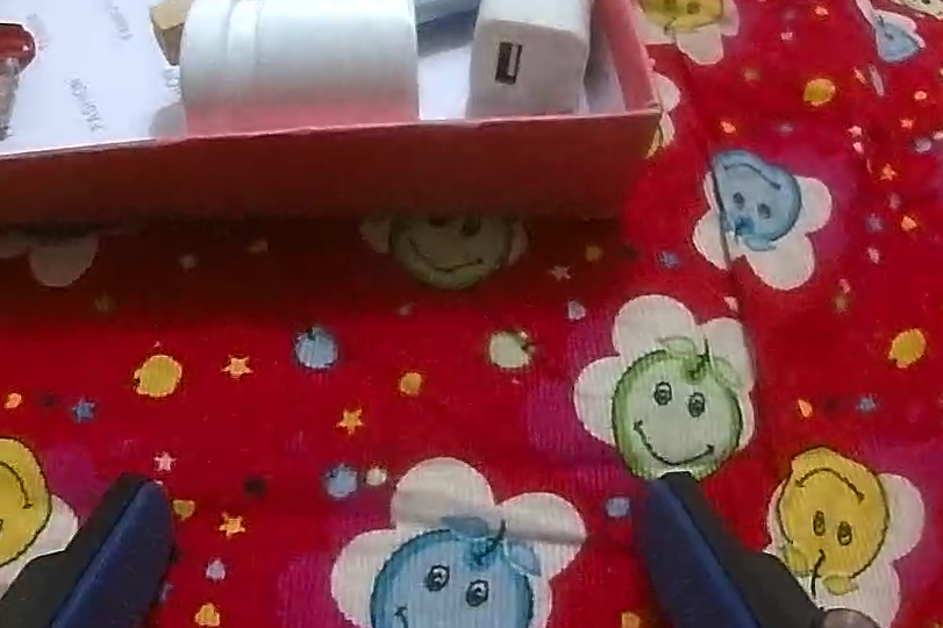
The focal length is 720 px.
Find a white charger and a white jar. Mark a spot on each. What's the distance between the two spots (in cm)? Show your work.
White charger: at (534, 7), depth ≈ 14.5 cm
White jar: at (301, 55), depth ≈ 11.9 cm
Difference in the image plane ≈ 5.0 cm
Depth difference = 14.5 − 11.9 = 2.6 cm
Total distance = √(difference in the image plane² + depth difference²) = √(5.0² + 2.6²) = 5.6 cm
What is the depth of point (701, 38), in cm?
18.0
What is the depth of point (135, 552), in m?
0.10
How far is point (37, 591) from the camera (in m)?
0.08
